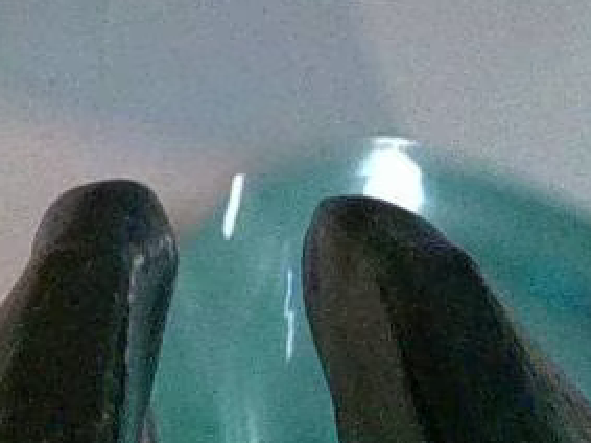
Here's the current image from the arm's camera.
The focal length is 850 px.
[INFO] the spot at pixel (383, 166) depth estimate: 28.1 cm
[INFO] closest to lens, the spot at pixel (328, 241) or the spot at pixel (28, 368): the spot at pixel (28, 368)
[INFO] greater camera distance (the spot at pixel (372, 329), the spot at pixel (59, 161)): the spot at pixel (59, 161)
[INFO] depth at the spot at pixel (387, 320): 7.6 cm
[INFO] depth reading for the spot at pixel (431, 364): 7.1 cm
